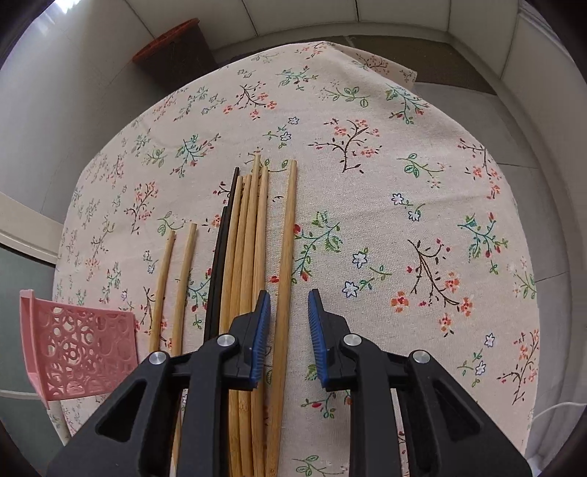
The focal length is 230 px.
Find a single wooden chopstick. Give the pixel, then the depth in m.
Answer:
[286,249], 0.136 m

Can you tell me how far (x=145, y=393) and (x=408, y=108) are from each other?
0.761 feet

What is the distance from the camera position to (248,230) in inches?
5.68

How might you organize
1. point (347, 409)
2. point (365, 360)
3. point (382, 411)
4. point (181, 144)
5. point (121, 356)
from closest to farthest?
point (382, 411) → point (365, 360) → point (347, 409) → point (121, 356) → point (181, 144)

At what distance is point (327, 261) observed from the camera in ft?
0.43

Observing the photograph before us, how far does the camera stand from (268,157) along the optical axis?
163mm

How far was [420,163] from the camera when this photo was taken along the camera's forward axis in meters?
0.13

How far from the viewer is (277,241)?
5.59 inches

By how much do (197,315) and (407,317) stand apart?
13.3cm

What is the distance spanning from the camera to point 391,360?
6.8 centimetres

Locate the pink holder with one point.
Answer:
[78,352]

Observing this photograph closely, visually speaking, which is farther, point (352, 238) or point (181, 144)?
point (181, 144)

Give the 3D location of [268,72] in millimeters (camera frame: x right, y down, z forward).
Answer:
(-22, -181, 188)

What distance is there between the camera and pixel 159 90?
2.054ft

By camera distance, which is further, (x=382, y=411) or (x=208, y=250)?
(x=208, y=250)

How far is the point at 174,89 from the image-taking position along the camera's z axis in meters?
0.59

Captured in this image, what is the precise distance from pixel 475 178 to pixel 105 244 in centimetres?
35.6

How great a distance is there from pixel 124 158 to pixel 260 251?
0.25 m

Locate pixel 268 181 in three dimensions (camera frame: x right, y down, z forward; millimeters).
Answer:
(-15, -44, 157)
